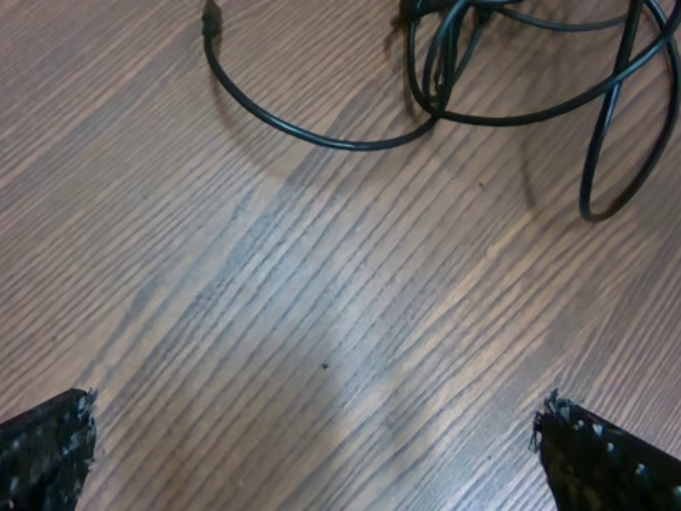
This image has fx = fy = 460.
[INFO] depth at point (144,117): 25.7 centimetres
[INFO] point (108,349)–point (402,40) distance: 24.6 centimetres
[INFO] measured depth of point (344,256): 25.4 centimetres
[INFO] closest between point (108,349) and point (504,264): Point (108,349)
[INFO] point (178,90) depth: 26.3 centimetres
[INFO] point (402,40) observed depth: 28.7 centimetres
